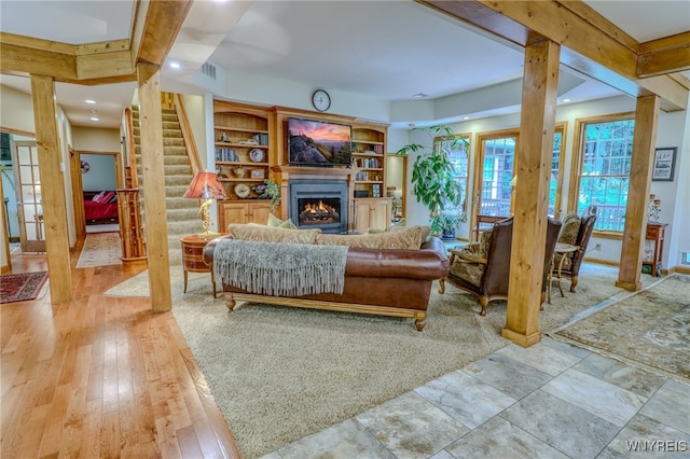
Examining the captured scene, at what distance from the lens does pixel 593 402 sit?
6.87ft

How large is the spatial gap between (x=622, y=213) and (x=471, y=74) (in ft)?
10.7

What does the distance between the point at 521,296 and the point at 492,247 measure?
581mm

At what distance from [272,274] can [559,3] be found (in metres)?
3.05

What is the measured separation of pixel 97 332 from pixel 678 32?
575 centimetres

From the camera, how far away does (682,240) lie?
17.1ft

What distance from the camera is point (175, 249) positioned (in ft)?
17.9

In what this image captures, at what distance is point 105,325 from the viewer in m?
3.14

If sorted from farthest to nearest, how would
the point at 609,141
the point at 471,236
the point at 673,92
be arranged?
the point at 471,236
the point at 609,141
the point at 673,92

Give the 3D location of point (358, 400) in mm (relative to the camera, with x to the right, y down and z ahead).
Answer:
(79, 996, 2088)

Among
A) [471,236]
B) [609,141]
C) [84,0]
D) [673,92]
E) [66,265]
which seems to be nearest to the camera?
[84,0]

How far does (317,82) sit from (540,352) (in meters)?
5.35

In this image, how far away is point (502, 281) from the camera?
342 cm

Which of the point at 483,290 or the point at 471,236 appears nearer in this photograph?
the point at 483,290

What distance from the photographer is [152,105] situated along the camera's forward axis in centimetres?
327

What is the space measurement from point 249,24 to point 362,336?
3.47m

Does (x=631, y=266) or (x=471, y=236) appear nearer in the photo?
(x=631, y=266)

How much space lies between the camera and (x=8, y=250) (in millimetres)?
4918

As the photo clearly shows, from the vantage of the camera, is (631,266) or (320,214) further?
(320,214)

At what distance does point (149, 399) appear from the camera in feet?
6.89

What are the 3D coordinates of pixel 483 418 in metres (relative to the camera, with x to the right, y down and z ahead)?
(0.75, 1.02, 1.93)

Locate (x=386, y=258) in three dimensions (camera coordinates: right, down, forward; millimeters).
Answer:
(337, 232, 2910)

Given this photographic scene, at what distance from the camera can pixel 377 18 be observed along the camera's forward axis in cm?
373
